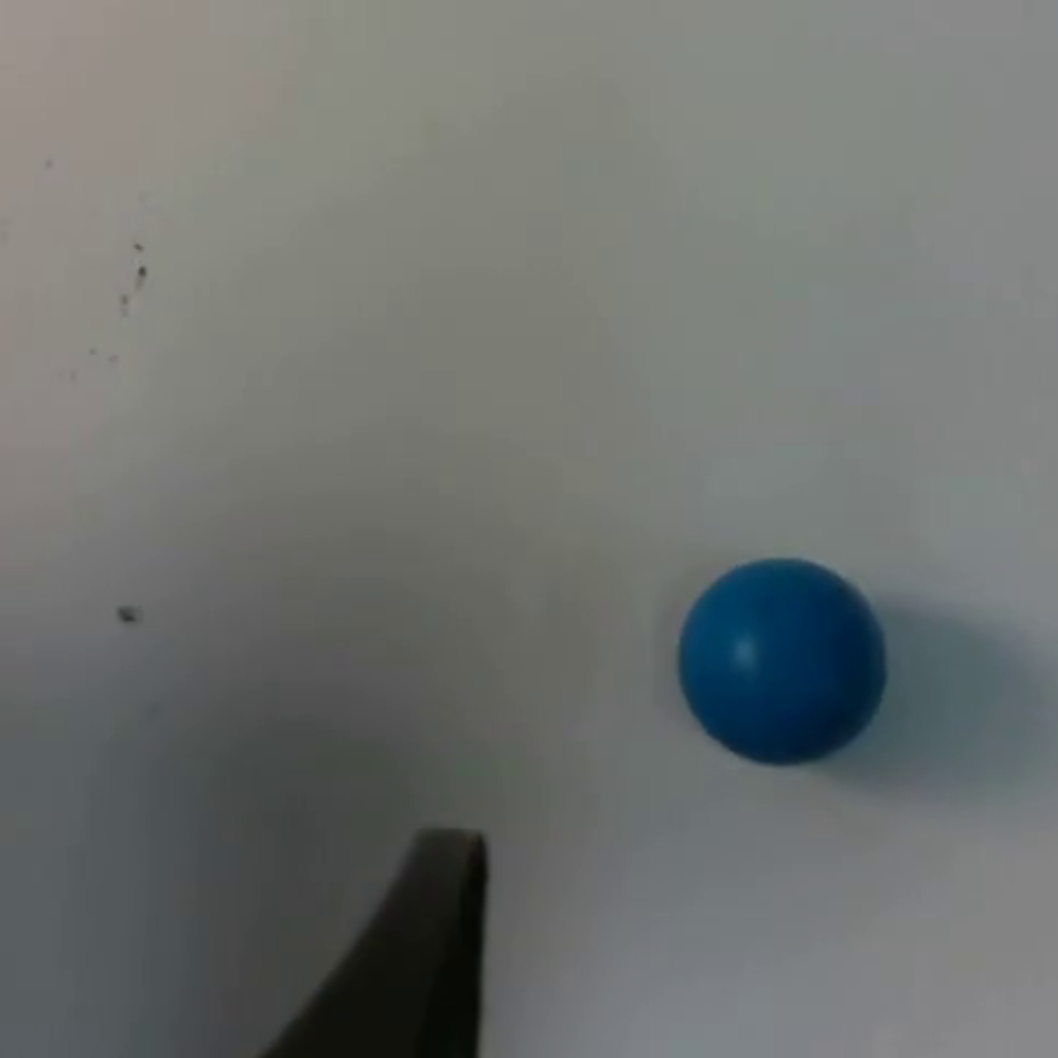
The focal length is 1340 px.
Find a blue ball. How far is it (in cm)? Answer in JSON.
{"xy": [785, 657], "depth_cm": 26.2}
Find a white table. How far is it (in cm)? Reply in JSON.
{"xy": [375, 331], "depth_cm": 31.2}
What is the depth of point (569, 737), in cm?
30.1
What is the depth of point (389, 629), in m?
0.303
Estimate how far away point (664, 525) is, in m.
0.307
